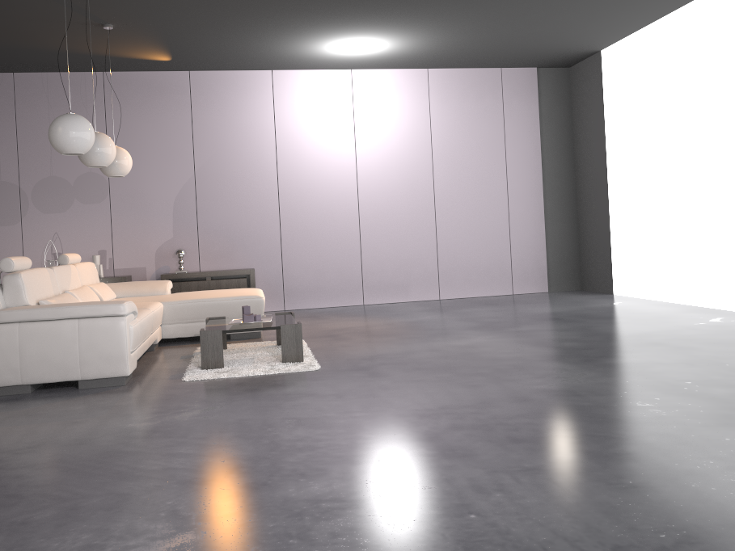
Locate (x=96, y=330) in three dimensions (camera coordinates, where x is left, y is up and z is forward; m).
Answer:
(1.70, -0.35, 4.55)

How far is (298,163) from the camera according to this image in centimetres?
891

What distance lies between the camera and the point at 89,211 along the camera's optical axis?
28.0 ft

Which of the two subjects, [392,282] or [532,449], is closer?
[532,449]

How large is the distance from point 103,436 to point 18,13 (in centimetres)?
458

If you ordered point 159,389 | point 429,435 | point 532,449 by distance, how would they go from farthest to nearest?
point 159,389, point 429,435, point 532,449

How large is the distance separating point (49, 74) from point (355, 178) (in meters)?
3.83

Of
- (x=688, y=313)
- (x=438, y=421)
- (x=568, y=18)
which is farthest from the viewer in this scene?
(x=568, y=18)

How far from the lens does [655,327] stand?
5.88 metres

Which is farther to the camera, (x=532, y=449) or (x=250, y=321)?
(x=250, y=321)

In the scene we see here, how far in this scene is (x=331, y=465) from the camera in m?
2.78

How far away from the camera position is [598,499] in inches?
90.3

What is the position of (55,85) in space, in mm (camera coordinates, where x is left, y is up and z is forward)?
(3685, 2248, 8393)

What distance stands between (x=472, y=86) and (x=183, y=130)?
3.72 meters

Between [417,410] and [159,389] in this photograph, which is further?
[159,389]

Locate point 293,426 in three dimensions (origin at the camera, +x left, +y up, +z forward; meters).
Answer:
(0.34, -0.70, 3.38)

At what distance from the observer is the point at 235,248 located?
29.0 feet

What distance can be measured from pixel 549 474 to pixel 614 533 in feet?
1.67

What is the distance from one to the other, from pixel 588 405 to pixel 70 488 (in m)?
2.29

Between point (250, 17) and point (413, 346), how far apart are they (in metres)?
3.50

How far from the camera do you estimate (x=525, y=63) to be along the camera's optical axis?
9.11m

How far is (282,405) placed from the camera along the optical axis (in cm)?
384

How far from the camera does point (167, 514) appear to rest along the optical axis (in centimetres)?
238
